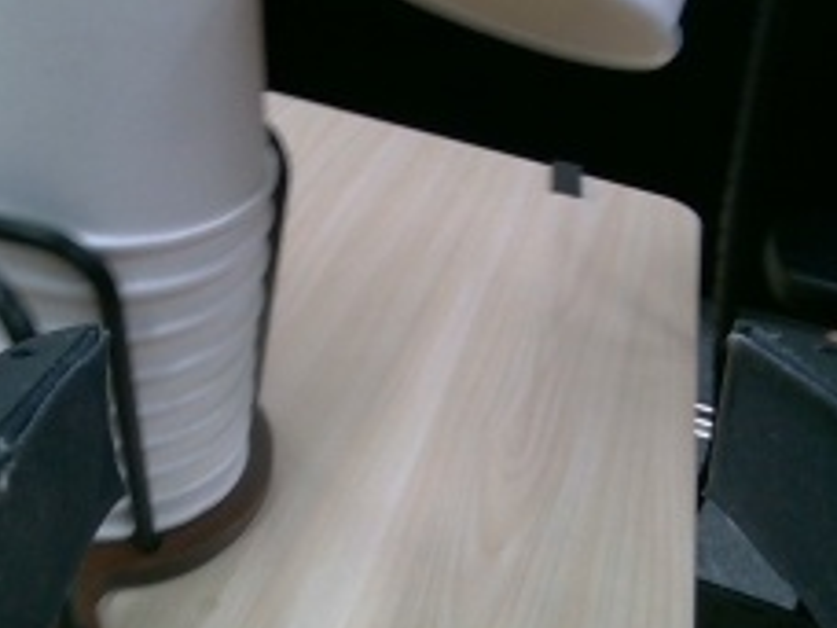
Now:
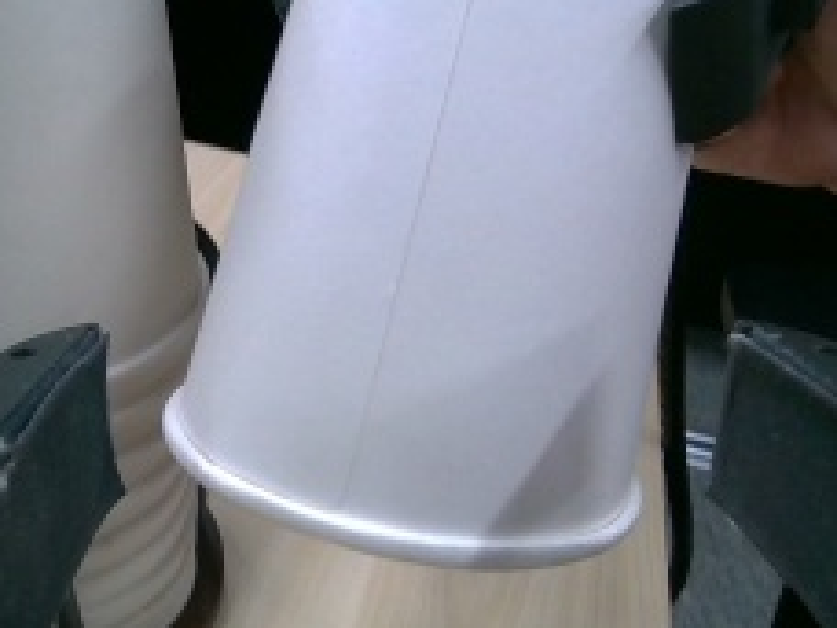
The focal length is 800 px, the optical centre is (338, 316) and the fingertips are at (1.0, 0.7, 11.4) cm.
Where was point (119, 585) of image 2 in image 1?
[183, 445]
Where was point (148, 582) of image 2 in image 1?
[209, 446]
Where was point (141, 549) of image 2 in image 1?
[203, 413]
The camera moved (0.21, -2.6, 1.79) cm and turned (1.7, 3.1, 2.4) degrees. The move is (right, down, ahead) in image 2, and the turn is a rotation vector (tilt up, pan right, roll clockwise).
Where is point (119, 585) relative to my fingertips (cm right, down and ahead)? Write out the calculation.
In image 1: (183, 445)
Lens distortion: small
With the camera's turn undone = (183, 445) rotated by (-1.7, -3.1, -2.4) degrees = (143, 479)
Shift in y = 479 - 585 = -106 px
Pixels from centre = 479 - 316 = 163 px
Depth = (focal length * move down - pixels from centre * move ahead) / shift = (800 * (-2.6) - 163 * 1.79) / (-106) = (-2080 - 291.77) / (-106) = -2371.77 / (-106) = 22.4 cm
Right of the camera = (x - centre x) * depth / focal length = (119 - 338) * 22.4 / 800 = -6.1 cm
Down from the camera = (y - centre y) * depth / focal length = (585 - 316) * 22.4 / 800 = 7.5 cm
From the fingertips = (right, down, depth) - fingertips = (-6.1, 7.5, 22.4) - (1.0, 0.7, 11.4) = (-7.1, 6.8, 11.0) cm
If I closed now, would that point be between the fingertips? no
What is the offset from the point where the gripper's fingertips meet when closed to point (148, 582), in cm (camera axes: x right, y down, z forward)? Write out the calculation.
In image 1: (209, 446)
Lens distortion: small
With the camera's turn undone = (209, 446) rotated by (-1.7, -3.1, -2.4) degrees = (170, 478)
Shift in y = 478 - 582 = -104 px
Pixels from centre = 478 - 316 = 162 px
Depth = (focal length * move down - pixels from centre * move ahead) / shift = (800 * (-2.6) - 162 * 1.79) / (-104) = (-2080 - 289.98) / (-104) = -2369.98 / (-104) = 22.8 cm
Right of the camera = (x - centre x) * depth / focal length = (148 - 338) * 22.8 / 800 = -5.4 cm
Down from the camera = (y - centre y) * depth / focal length = (582 - 316) * 22.8 / 800 = 7.6 cm
From the fingertips = (right, down, depth) - fingertips = (-5.4, 7.6, 22.8) - (1.0, 0.7, 11.4) = (-6.4, 6.9, 11.4) cm
If I closed now, would that point be between the fingertips? no
